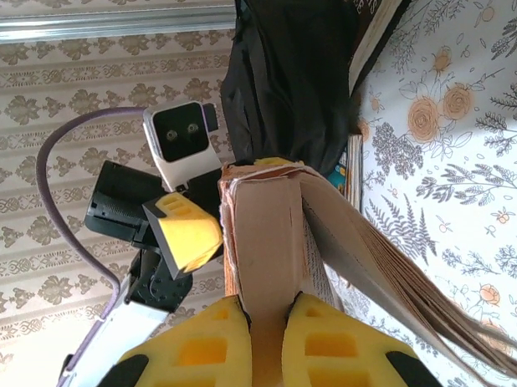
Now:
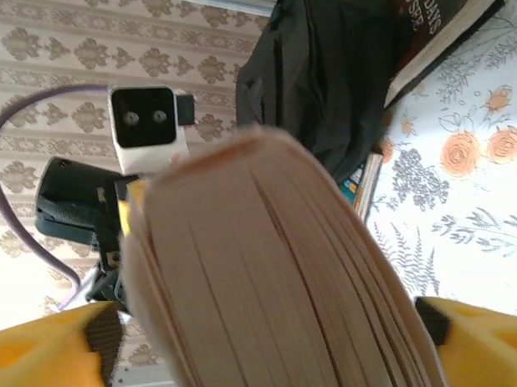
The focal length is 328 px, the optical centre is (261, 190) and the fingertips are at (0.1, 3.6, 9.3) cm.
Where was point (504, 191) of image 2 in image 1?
[466, 144]
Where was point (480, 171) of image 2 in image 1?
[443, 130]
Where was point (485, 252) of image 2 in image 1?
[464, 204]
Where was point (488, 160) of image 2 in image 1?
[447, 117]
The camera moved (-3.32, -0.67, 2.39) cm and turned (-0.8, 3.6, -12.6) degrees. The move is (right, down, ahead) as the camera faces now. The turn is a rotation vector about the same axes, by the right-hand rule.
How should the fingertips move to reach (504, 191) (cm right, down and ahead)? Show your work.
Match in image 1: (466, 144)
Lens distortion: small
With the camera's turn undone = (466, 144) rotated by (0.8, -3.6, 12.6) degrees = (444, 183)
Shift in x = 444 - 504 = -60 px
Pixels from centre = 444 - 261 = 183 px
Depth = (focal length · move right - pixels from centre · move ahead) / shift = (328 · (-3.32) - 183 · 2.39) / (-60) = (-1088.96 - 437.37) / (-60) = -1526.33 / (-60) = 25.4 cm
Right of the camera ≈ 19.1 cm
Down from the camera ≈ 0.1 cm
From the fingertips = (right, down, depth) - fingertips = (19.1, 0.1, 25.4) - (0.1, 3.6, 9.3) = (19.0, -3.5, 16.1) cm
Between the fingers? no
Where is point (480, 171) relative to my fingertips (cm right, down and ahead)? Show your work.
Match in image 1: (443, 130)
Lens distortion: small
With the camera's turn undone = (443, 130) rotated by (0.8, -3.6, 12.6) degrees = (426, 165)
Shift in x = 426 - 480 = -54 px
Pixels from centre = 426 - 261 = 165 px
Depth = (focal length · move right - pixels from centre · move ahead) / shift = (328 · (-3.32) - 165 · 2.39) / (-54) = (-1088.96 - 394.35) / (-54) = -1483.31 / (-54) = 27.5 cm
Right of the camera ≈ 18.6 cm
Down from the camera ≈ -1.6 cm
From the fingertips = (right, down, depth) - fingertips = (18.6, -1.6, 27.5) - (0.1, 3.6, 9.3) = (18.5, -5.2, 18.2) cm
Between the fingers? no
